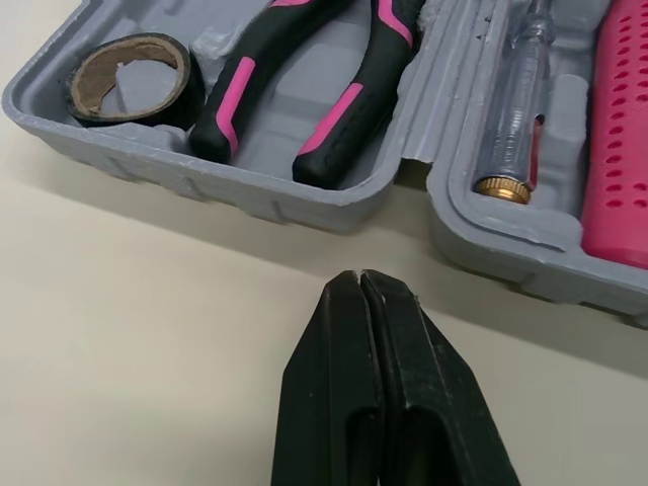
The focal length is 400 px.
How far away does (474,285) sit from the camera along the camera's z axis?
100 mm

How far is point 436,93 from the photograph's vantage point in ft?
0.331

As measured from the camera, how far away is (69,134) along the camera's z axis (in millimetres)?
105

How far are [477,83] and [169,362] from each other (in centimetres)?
10.5

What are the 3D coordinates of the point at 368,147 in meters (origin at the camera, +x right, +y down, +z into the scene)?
(0.011, -0.027, 0.107)

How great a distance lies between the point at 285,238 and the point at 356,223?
0.86 inches

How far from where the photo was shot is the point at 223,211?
0.381ft

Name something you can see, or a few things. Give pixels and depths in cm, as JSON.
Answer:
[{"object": "tape roll", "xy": [130, 80], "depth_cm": 12.8}]

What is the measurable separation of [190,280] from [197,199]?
25mm

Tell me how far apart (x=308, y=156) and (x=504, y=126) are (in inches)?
2.02

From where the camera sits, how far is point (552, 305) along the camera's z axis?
96 millimetres

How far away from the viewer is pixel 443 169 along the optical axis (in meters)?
0.090

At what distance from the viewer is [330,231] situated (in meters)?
0.110

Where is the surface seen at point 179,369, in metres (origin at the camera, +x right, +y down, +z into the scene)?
(-0.036, 0.031, 0.098)

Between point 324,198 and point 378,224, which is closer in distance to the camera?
point 324,198

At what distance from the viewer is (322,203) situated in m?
0.089
